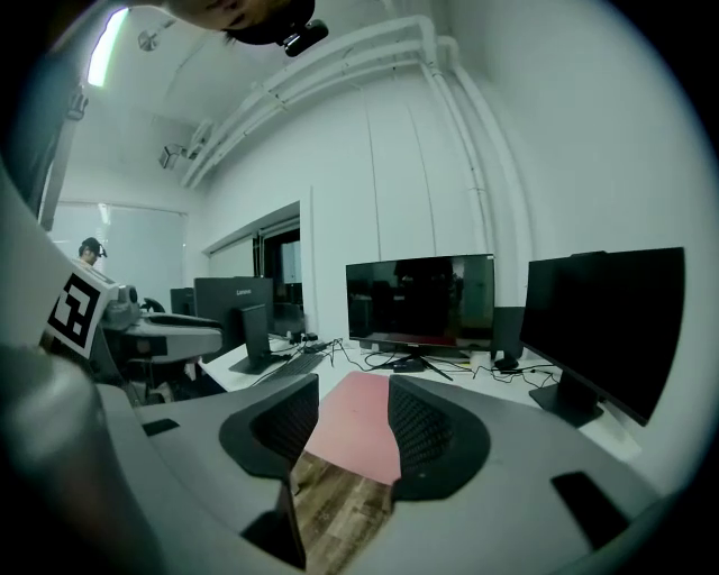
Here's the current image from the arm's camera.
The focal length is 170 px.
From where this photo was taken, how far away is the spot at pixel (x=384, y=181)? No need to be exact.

Depth: 35 inches.

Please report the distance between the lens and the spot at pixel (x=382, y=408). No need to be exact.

18 inches, roughly.

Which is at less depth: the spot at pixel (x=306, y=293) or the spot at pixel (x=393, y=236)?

the spot at pixel (x=393, y=236)

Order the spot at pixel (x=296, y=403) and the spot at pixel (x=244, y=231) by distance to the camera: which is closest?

The spot at pixel (x=296, y=403) is closer.

